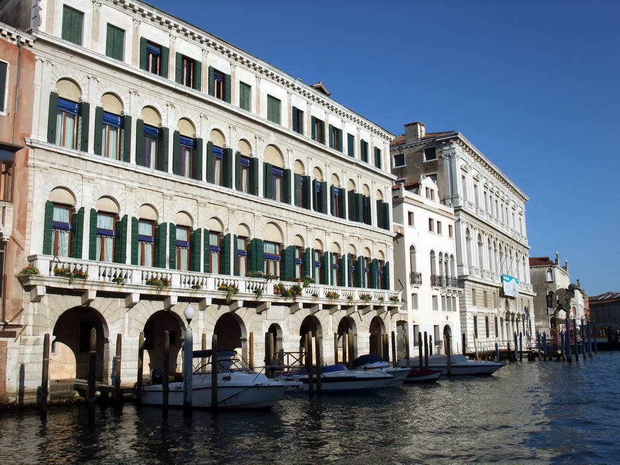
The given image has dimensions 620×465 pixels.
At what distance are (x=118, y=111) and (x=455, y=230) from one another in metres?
32.6

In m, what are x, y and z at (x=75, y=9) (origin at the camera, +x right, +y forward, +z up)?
(-8.74, 24.03, 8.31)

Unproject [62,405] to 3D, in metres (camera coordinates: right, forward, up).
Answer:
(-8.37, 21.80, -5.87)

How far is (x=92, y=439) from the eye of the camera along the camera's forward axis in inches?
653

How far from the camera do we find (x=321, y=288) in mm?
32750

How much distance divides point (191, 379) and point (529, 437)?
9714 mm

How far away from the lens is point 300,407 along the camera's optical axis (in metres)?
23.3

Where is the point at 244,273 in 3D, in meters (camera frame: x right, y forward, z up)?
(-3.00, 29.67, -1.91)

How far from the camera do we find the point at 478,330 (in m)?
52.0

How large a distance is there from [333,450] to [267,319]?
14303mm

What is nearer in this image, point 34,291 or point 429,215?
point 34,291

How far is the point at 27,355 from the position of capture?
21.0 meters

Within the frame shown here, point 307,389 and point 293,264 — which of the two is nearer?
point 307,389

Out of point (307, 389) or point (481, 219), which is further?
point (481, 219)

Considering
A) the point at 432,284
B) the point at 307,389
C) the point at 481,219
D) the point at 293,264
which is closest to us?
the point at 307,389

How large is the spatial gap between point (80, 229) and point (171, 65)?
8609mm

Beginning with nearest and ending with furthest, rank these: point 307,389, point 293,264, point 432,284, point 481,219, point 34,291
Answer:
point 34,291, point 307,389, point 293,264, point 432,284, point 481,219

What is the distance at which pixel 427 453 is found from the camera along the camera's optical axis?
50.6 feet

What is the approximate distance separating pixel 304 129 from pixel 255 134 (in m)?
4.13

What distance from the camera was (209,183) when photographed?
1105 inches

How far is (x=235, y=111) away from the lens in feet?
98.0

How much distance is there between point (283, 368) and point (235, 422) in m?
8.23

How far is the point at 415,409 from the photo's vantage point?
74.7 ft
